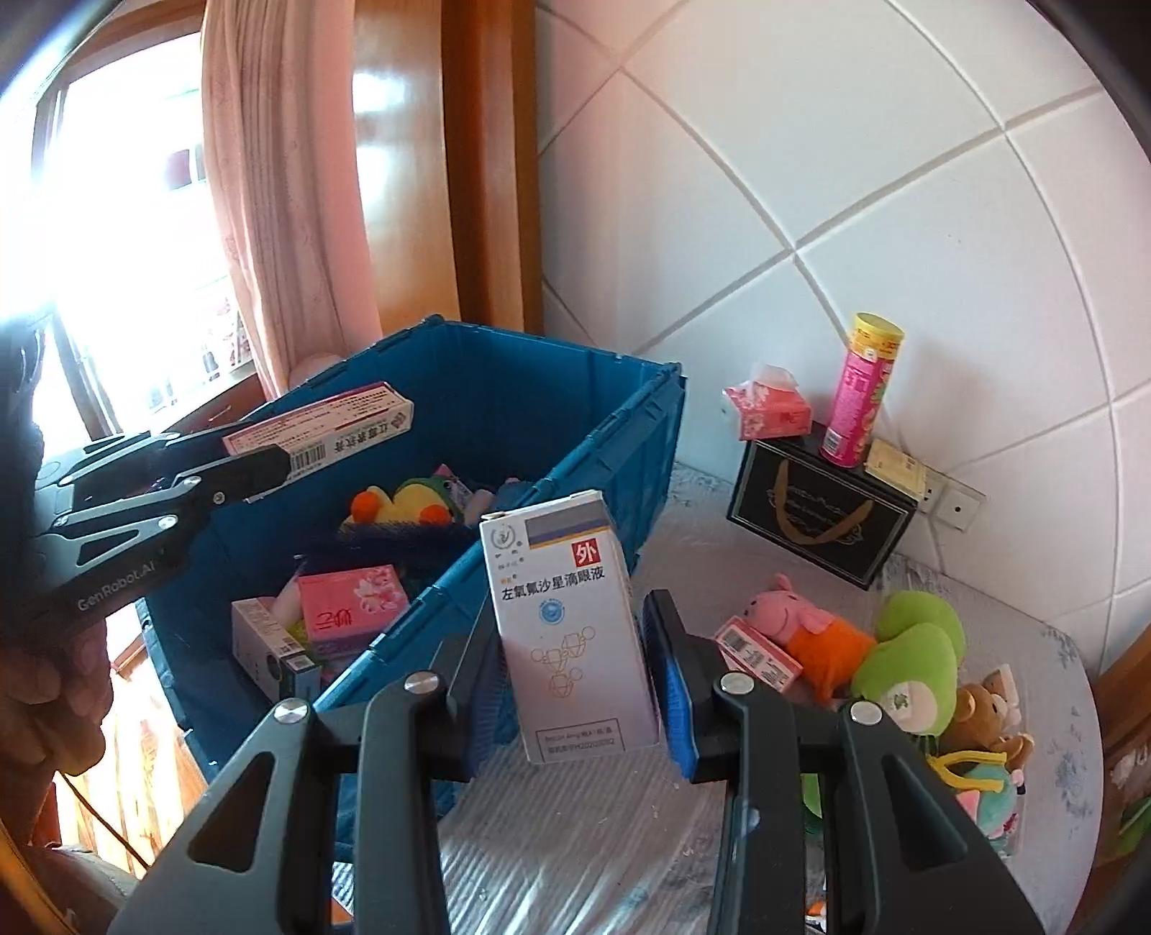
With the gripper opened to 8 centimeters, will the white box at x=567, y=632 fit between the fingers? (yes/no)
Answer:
yes
